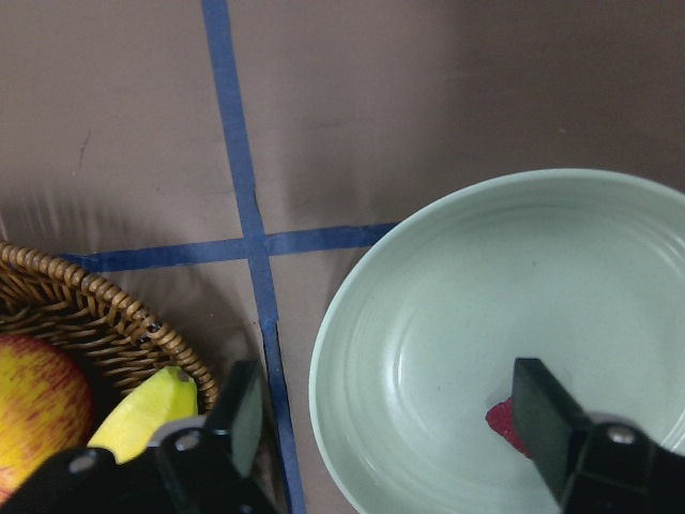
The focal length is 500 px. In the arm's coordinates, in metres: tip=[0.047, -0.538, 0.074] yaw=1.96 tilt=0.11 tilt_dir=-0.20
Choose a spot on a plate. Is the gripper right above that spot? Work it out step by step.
Plate: at (554, 267)
Where the gripper would land: (388, 301)
Error right in the image ≈ 0.071 m
Error up in the image ≈ 0.014 m
Image right, in the arm's axes = (cos(yaw), sin(yaw)) = (cos(1.96), sin(1.96)) = (-0.379, 0.925)
Image up, in the arm's axes = (-sin(yaw), cos(yaw)) = (-0.925, -0.379)
Move = error right * image right + error up * image up = 0.071 * (-0.379, 0.925) + 0.014 * (-0.925, -0.379) = (-0.040, 0.060) m
Target = tip + move = (0.047, -0.538) + (-0.040, 0.060) = (0.007, -0.478) m
Length of the move = sqrt((-0.040)^2 + 0.060^2) = 0.072 m
Lined up (within 0.02 m)? 0.072 >= 0.02, so no
